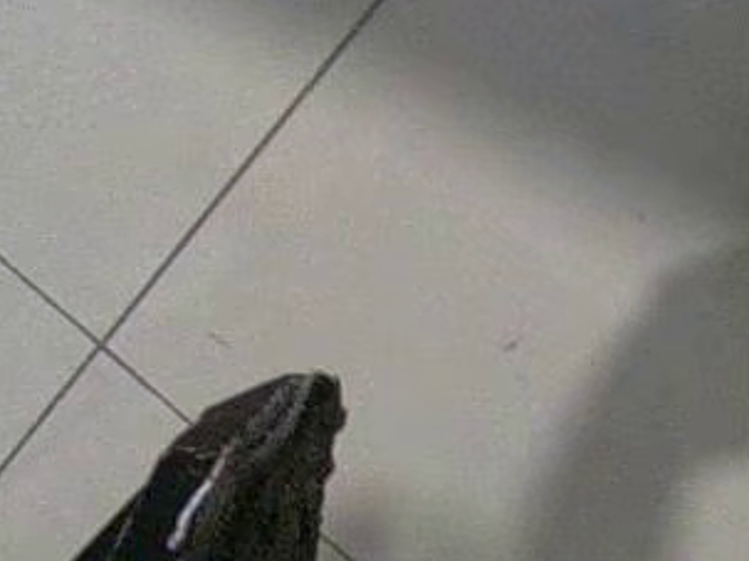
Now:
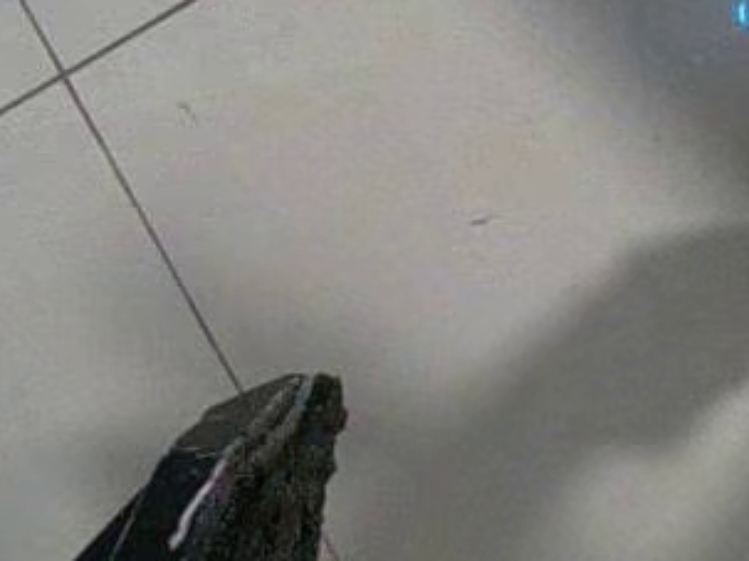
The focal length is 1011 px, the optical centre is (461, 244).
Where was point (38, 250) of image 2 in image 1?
hidden
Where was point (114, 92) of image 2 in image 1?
[150, 344]
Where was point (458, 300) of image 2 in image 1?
[516, 422]
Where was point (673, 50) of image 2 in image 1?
[621, 132]
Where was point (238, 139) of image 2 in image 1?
[270, 347]
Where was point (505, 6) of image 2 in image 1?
[455, 148]
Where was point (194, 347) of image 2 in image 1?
hidden
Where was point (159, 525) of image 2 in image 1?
on the gripper
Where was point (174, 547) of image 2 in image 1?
on the gripper
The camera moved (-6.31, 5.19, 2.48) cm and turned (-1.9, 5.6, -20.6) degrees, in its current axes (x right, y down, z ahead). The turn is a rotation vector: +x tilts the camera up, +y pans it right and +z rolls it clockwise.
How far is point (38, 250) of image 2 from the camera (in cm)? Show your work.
Same point in image 1: hidden, so can't triangulate
Estimated depth ≈ 66.2 cm
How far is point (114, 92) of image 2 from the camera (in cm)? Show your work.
Same point in image 1: (150, 344)
Lens distortion: small
With the camera's turn undone = (150, 344) rotated by (1.9, -5.6, 20.6) degrees = (30, 176)
Disparity in x = 30 - 114 = -84 px
Pixels from centre = 30 - 461 = -431 px
Depth = (focal length × move right - pixels from centre × move ahead) / disparity = (1011 × (-6.31) - (-431) × 2.48) / (-84) = (-6379.41 - (-1068.88)) / (-84) = -5310.53 / (-84) = 63.2 cm
